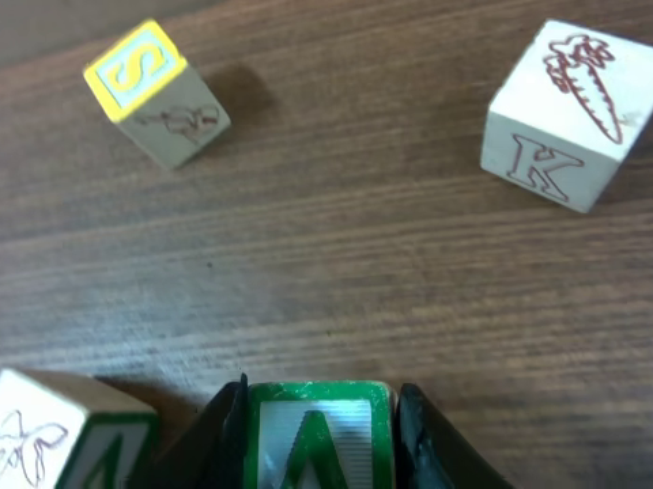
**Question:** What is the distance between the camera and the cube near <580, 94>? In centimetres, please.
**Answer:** 9.8 centimetres

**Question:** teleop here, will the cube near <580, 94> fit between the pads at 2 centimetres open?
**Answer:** no

